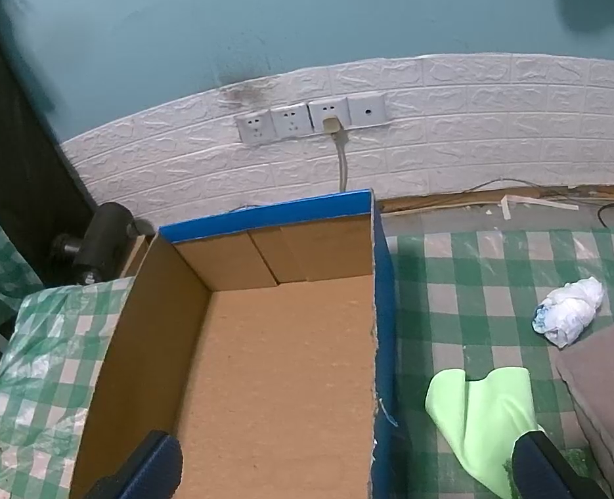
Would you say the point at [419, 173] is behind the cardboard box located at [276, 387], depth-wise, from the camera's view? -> yes
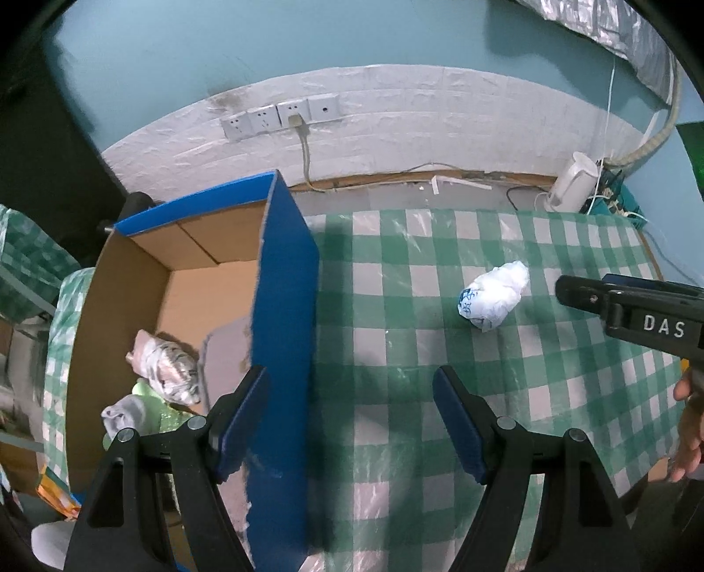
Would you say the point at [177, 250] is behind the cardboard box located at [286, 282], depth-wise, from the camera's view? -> yes
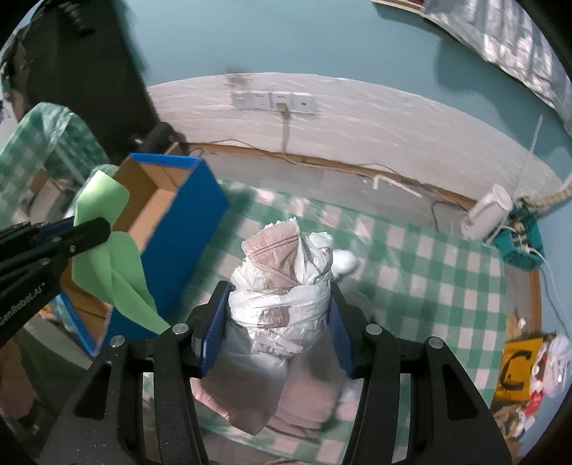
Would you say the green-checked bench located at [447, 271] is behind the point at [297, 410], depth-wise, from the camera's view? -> yes
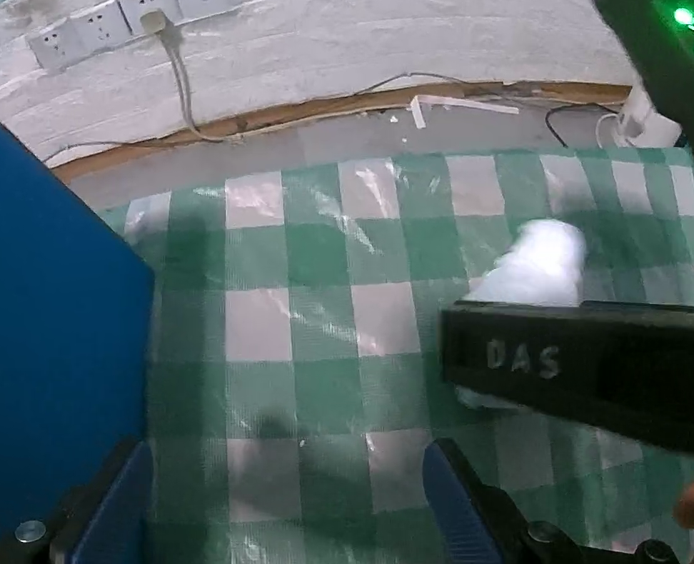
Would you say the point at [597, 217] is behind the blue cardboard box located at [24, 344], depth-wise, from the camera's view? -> yes
